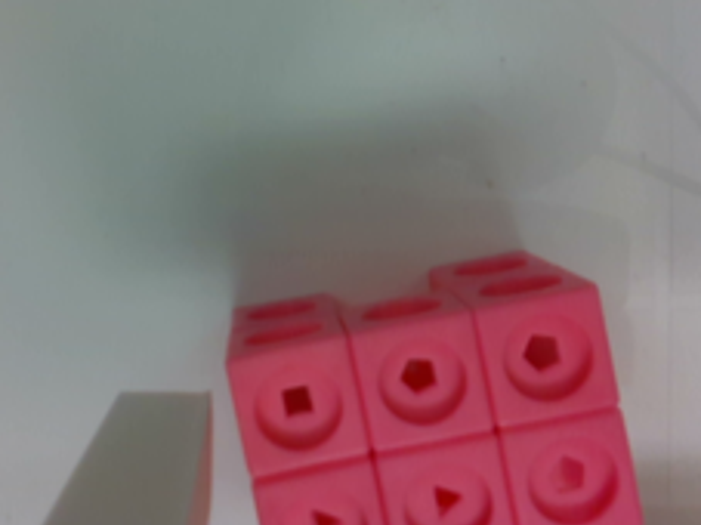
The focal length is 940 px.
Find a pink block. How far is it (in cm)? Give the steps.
Pixel: (569, 470)
Edge pixels: (514, 491), (632, 468)
Size in pixels = √((632 - 514)² + (491 - 468)²) = 120 px
Real size ≈ 1.9 cm
Distance from the camera = focal length × real size / size in pixels = 940 × 1.9 / 120 = 14.9 cm
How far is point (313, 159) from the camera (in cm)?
18.2
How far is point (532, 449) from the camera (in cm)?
14.6
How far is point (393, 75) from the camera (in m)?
0.18
